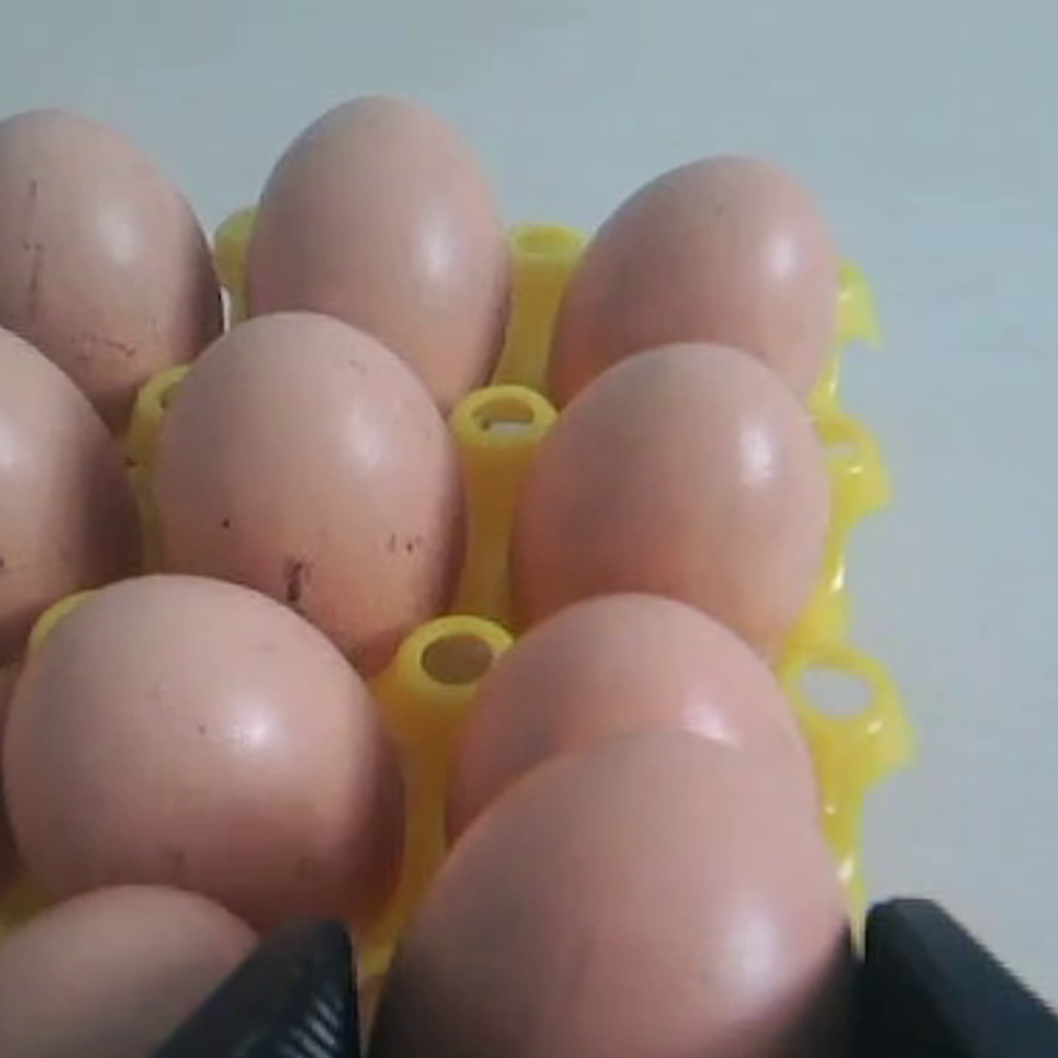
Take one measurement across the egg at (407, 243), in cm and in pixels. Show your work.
Real size ~ 4.0 cm
Endpoints: (270, 175), (509, 294)
Size in pixels = sqrt((509 - 270)**2 + (294 - 175)**2) = 267 px
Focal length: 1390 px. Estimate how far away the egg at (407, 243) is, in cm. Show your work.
Distance from the camera = focal length * real size / size in pixels = 1390 * 4.0 / 267 = 20.8 cm
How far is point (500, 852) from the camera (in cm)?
11.4
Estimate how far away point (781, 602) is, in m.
0.179
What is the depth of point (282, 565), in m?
0.175
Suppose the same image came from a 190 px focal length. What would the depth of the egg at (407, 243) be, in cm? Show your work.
Distance from the camera = focal length * real size / size in pixels = 190 * 4.0 / 267 = 2.8 cm
